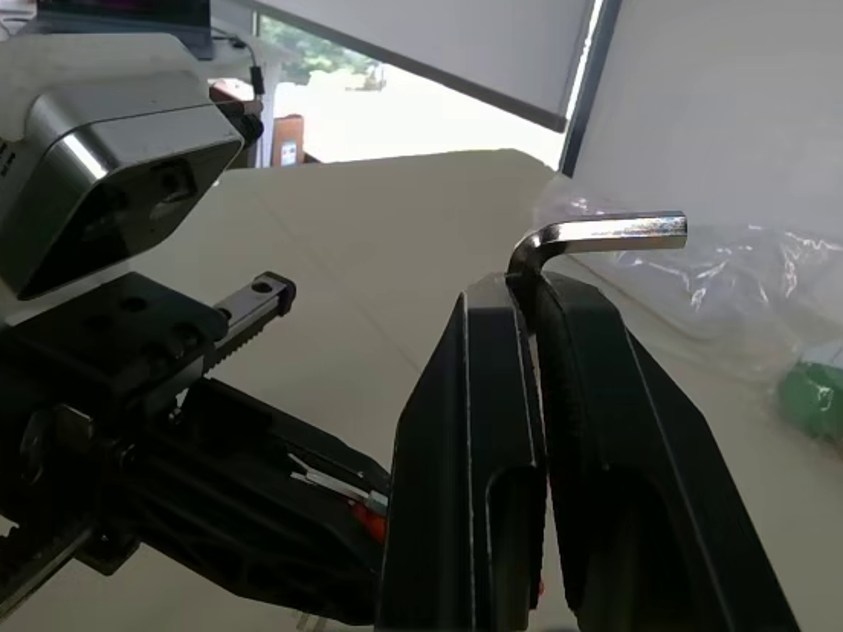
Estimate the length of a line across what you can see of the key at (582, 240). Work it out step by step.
Actual size ≈ 2.6 cm
Edges: (513, 252), (686, 223)
Size in the image = √((686 - 513)² + (252 - 223)²) = 175 px
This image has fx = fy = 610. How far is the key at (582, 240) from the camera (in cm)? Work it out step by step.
Depth = focal length × actual size / size in the image = 610 × 2.6 / 175 = 9.1 cm
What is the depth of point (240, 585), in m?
0.115
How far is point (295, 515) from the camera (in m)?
0.113
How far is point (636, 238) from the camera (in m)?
0.090
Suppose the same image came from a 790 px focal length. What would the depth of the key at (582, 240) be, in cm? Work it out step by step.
Depth = focal length × actual size / size in the image = 790 × 2.6 / 175 = 11.7 cm
